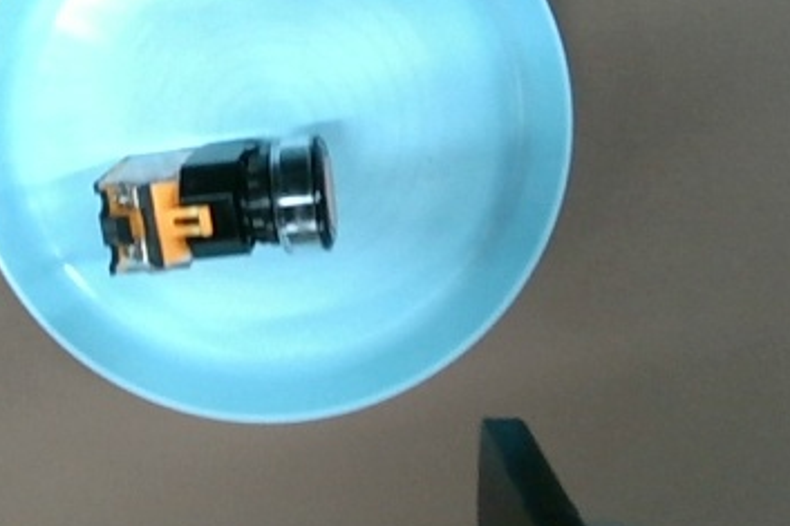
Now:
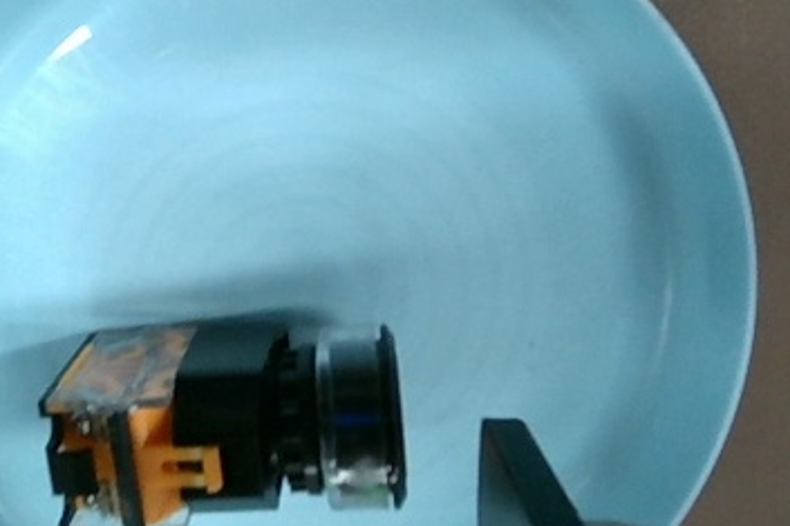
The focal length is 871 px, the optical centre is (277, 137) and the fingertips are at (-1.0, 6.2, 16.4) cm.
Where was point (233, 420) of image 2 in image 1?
[217, 190]
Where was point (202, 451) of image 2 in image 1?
[198, 209]
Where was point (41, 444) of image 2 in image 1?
[96, 215]
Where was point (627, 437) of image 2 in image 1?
[497, 225]
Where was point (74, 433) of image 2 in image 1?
[117, 204]
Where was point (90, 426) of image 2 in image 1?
[126, 198]
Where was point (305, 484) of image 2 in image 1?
[267, 236]
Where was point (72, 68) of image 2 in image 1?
out of view
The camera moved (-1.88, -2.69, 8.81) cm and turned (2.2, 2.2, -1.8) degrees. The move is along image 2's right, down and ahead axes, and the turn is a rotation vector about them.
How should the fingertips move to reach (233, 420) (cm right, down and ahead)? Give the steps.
Same point in image 1: (217, 190)
Lens distortion: small
With the camera's turn undone = (217, 190) rotated by (-2.2, -2.2, 1.8) degrees = (181, 221)
Shift in y = 221 − 420 = -199 px
Pixels from centre = 221 − 137 = 84 px
Depth = (focal length × move down − pixels from centre × move ahead) ÷ shift = (871 × (-2.69) − 84 × 8.81) ÷ (-199) = (-2342.99 − 740.04) ÷ (-199) = -3083.03 ÷ (-199) = 15.5 cm
Right of the camera = (x − centre x) × depth ÷ focal length = (233 − 277) × 15.5 ÷ 871 = -0.8 cm
Down from the camera = (y − centre y) × depth ÷ focal length = (420 − 137) × 15.5 ÷ 871 = 5.0 cm
From the fingertips = (right, down, depth) − fingertips = (-0.8, 5.0, 15.5) − (-1.0, 6.2, 16.4) = (0.2, -1.2, -0.9) cm
Between the fingers? maybe
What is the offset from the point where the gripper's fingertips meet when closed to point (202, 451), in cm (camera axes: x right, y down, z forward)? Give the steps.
Same point in image 1: (198, 209)
Lens distortion: small
With the camera's turn undone = (198, 209) rotated by (-2.2, -2.2, 1.8) degrees = (161, 240)
Shift in y = 240 − 451 = -211 px
Pixels from centre = 240 − 137 = 103 px
Depth = (focal length × move down − pixels from centre × move ahead) ÷ shift = (871 × (-2.69) − 103 × 8.81) ÷ (-211) = (-2342.99 − 907.43) ÷ (-211) = -3250.42 ÷ (-211) = 15.4 cm
Right of the camera = (x − centre x) × depth ÷ focal length = (202 − 277) × 15.4 ÷ 871 = -1.3 cm
Down from the camera = (y − centre y) × depth ÷ focal length = (451 − 137) × 15.4 ÷ 871 = 5.6 cm
From the fingertips = (right, down, depth) − fingertips = (-1.3, 5.6, 15.4) − (-1.0, 6.2, 16.4) = (-0.3, -0.6, -1.0) cm
Between the fingers? yes
